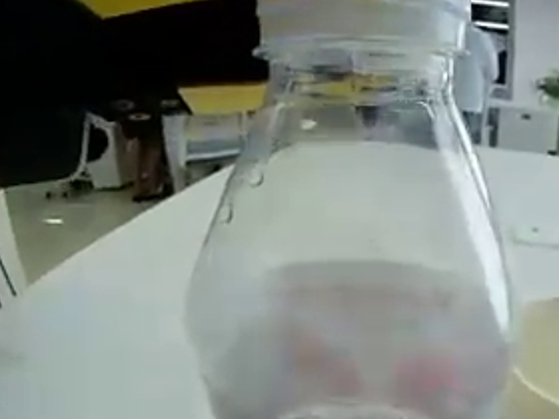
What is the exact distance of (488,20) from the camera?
16.342ft

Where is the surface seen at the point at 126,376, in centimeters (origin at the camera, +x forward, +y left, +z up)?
(22.9, 9.6, -9.5)

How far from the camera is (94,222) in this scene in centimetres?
318.0

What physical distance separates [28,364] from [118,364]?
0.253 feet

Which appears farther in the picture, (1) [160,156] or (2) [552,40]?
(2) [552,40]

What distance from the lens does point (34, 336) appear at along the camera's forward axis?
0.280 m

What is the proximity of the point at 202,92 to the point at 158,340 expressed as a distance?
0.698ft

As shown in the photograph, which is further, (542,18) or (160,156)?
(542,18)

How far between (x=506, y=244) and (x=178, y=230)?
1.130 ft

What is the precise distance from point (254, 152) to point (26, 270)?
2.889 metres

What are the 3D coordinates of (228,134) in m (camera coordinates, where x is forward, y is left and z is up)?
(2.842, 0.351, 0.514)

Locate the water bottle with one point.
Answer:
(352,342)

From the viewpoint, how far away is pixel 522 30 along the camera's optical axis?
445.5cm

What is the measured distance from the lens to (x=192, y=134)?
9.180 feet

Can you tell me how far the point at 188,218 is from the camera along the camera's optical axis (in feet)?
1.641

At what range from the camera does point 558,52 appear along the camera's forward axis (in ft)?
14.214

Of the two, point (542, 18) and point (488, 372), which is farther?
point (542, 18)

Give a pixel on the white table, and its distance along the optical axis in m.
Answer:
[88, 382], 0.225 m

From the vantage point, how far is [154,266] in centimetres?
37.7
